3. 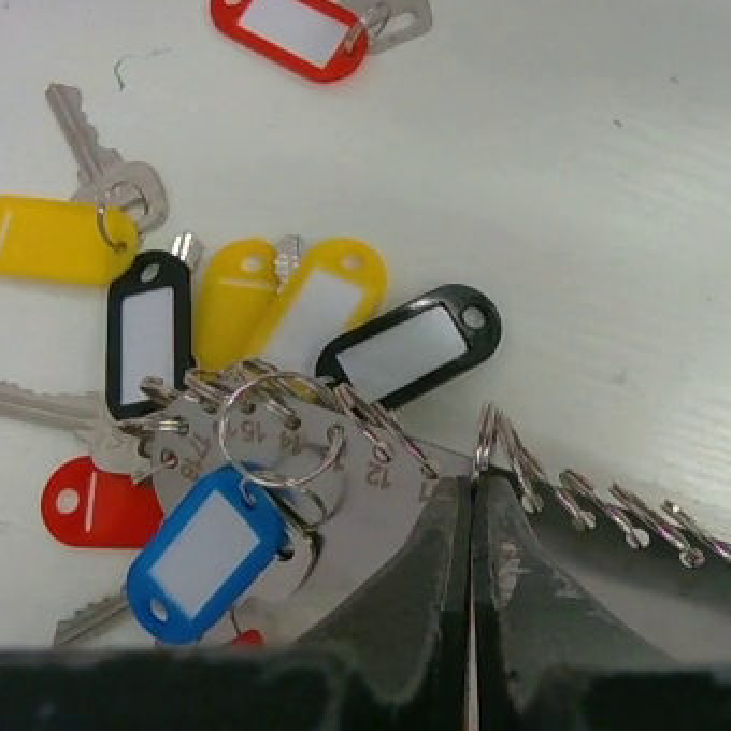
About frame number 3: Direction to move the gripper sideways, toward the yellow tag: left.
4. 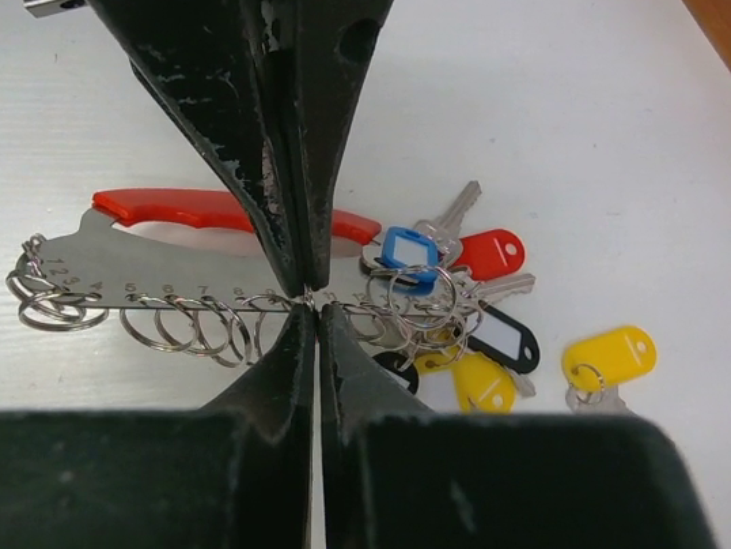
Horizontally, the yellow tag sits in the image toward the right.
